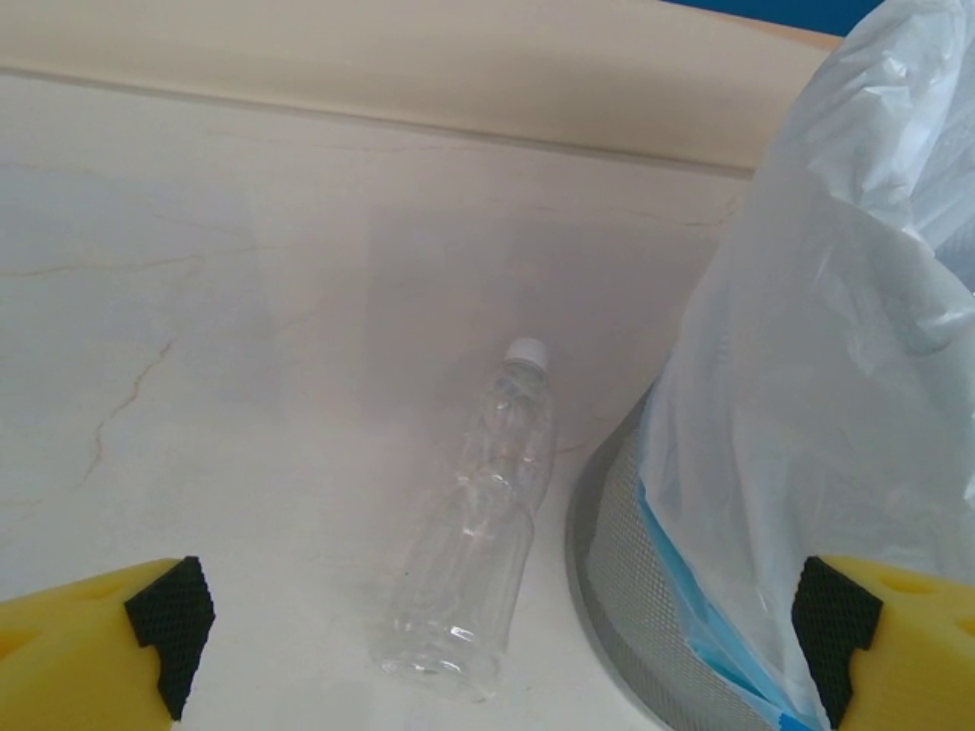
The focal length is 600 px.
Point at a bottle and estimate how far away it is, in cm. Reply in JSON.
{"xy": [445, 640], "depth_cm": 26.6}
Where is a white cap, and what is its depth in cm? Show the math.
Location: (526, 349)
Edges: (510, 346), (548, 357)
Size in pixels = sqrt((548 - 510)^2 + (357 - 346)^2) = 40 px
Physical size: about 2.6 cm
Depth = focal length * physical size / size in pixels = 600 * 2.6 / 40 = 39.0 cm
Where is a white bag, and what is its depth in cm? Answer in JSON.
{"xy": [811, 427], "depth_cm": 13.7}
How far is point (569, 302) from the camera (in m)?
0.452
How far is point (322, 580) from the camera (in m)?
0.323
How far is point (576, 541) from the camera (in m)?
0.351
